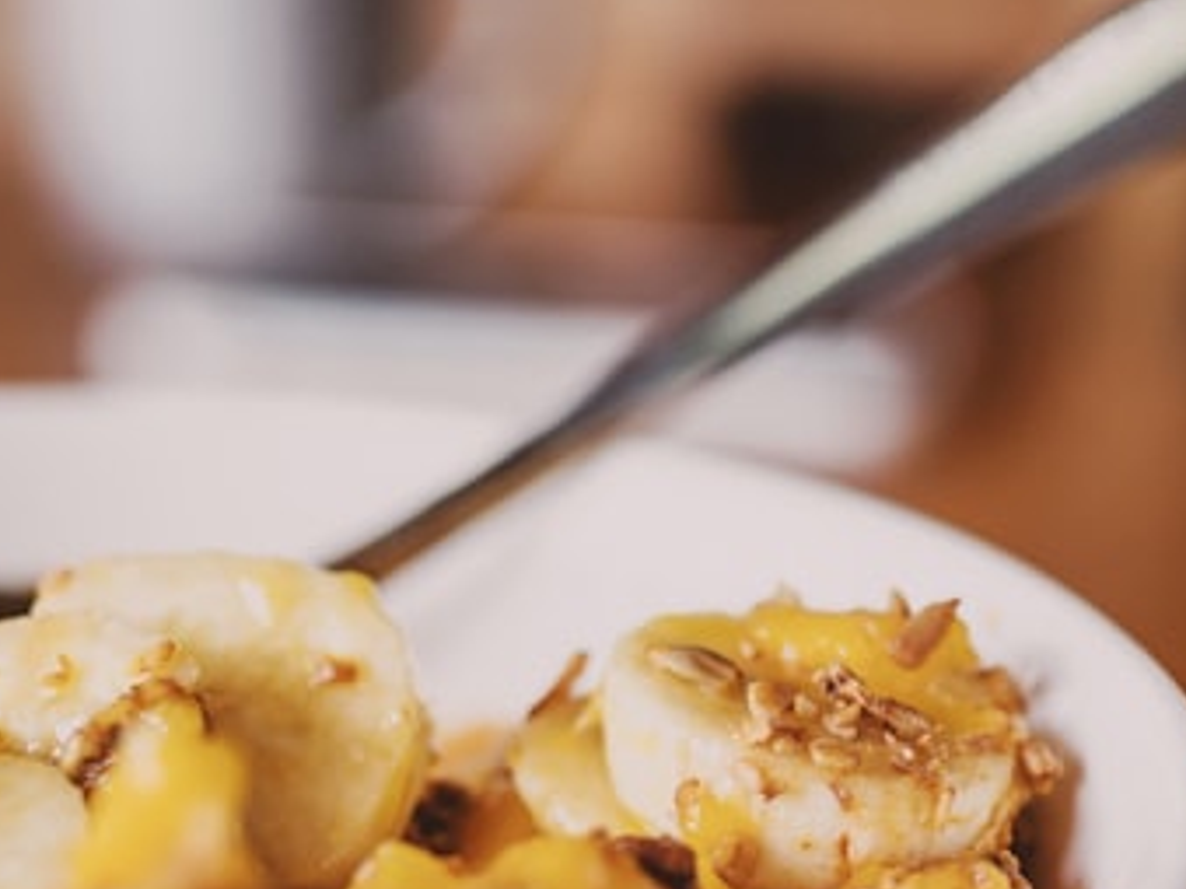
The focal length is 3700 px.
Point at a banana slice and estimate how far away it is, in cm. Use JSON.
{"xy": [816, 747], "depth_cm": 25.1}
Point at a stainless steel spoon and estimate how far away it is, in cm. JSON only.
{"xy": [956, 183], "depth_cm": 29.6}
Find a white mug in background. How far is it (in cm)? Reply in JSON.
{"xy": [288, 15], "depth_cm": 61.6}
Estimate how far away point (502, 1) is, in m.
0.628
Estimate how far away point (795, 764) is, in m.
0.250
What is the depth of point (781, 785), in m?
0.250
